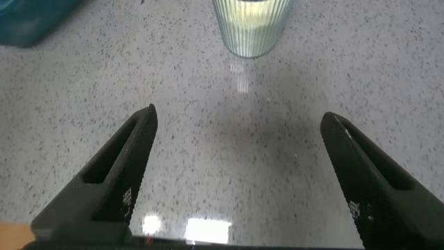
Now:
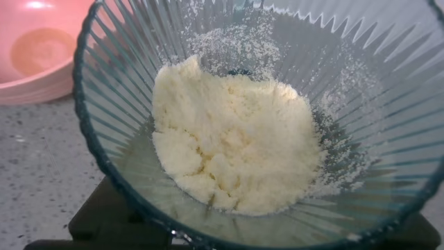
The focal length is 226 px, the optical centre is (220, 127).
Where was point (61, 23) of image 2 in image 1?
out of view
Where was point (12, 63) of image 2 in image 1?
out of view
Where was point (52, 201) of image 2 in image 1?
out of view
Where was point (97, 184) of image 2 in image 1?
out of view
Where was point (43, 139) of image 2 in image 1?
out of view
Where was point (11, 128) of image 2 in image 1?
out of view
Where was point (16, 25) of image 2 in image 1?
out of view
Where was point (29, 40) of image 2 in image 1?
out of view
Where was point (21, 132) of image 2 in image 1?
out of view
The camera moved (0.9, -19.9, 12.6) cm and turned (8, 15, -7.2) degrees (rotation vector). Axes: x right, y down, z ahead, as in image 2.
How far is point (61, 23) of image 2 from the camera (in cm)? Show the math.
Same point in image 1: out of view, so can't triangulate
Depth ≈ 21.7 cm
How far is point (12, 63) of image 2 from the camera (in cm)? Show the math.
Same point in image 1: out of view, so can't triangulate
Depth ≈ 19.7 cm
